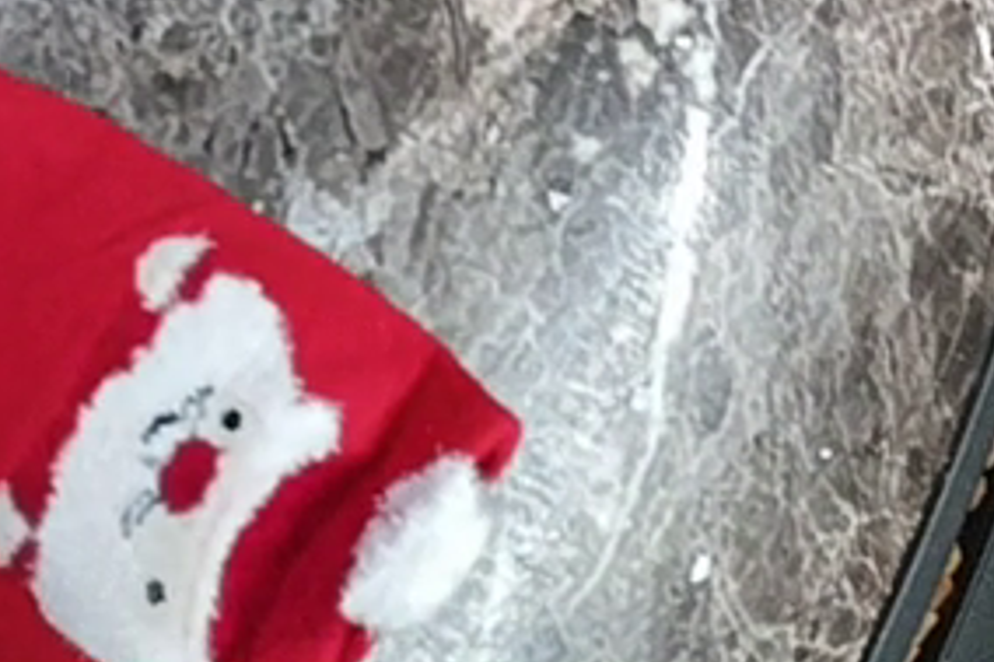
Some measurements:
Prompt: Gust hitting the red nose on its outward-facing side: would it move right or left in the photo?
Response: right

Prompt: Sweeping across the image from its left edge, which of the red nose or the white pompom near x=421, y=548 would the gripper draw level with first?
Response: the red nose

